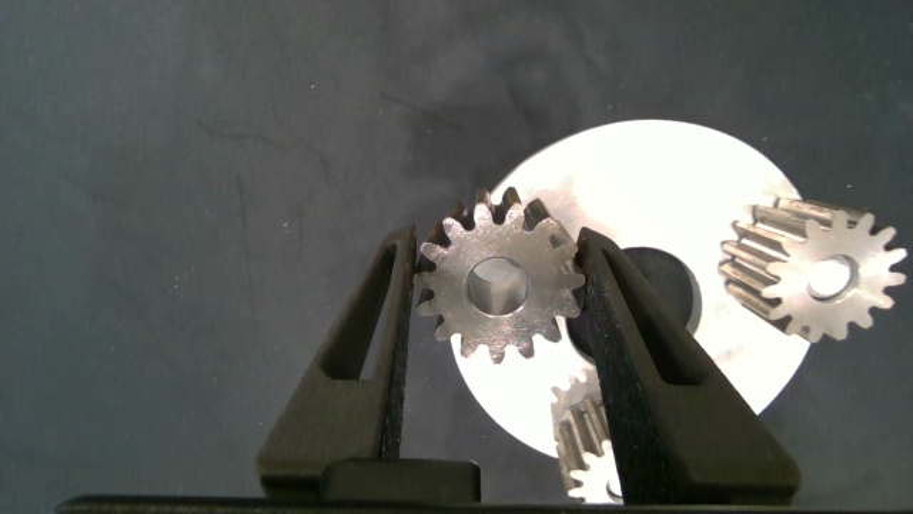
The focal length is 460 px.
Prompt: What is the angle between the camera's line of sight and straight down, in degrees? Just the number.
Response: 15

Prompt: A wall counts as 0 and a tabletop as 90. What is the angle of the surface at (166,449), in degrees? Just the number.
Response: 90

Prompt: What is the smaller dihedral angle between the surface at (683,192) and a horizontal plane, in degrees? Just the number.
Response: 0

